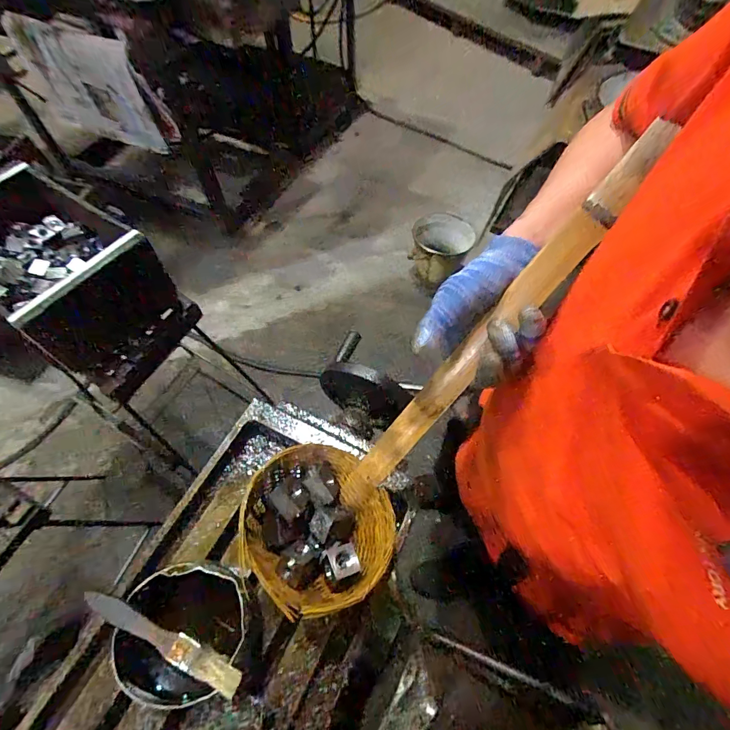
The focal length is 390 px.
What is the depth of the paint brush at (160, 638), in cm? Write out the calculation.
Opposite edges: (86, 592), (239, 686)
Physical size across the view ≈ 14.7 cm
Size in the image = √((239 − 86)² + (686 − 592)²) = 180 px
Depth = focal length × physical size / size in the image = 390 × 14.7 / 180 = 31.9 cm
